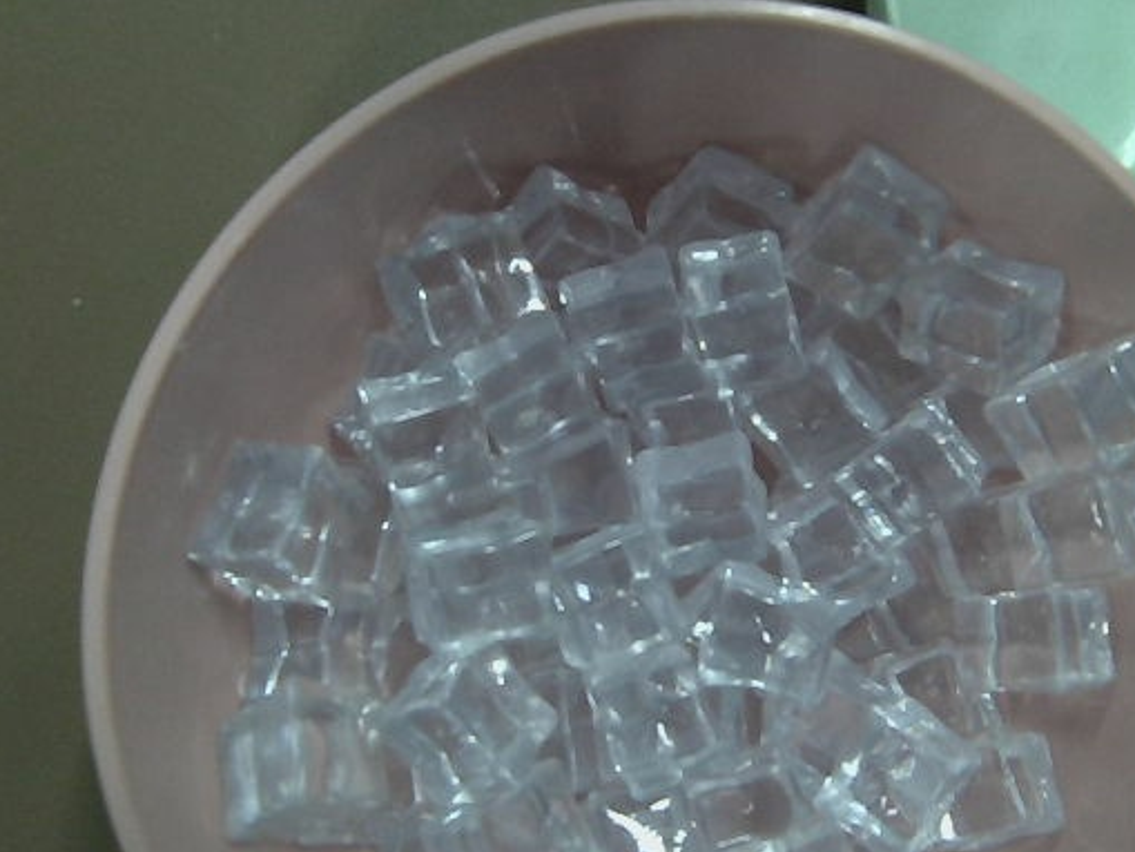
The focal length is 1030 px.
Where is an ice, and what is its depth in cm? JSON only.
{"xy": [977, 311], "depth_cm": 20.4}
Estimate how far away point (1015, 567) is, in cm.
21.1
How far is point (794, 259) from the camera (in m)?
0.205
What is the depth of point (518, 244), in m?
0.200
